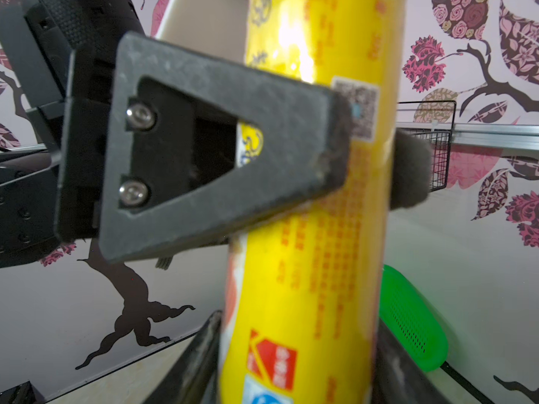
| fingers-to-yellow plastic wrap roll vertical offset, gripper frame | Up 3.7 inches. |
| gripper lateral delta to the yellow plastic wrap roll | Right 0.3 inches. |
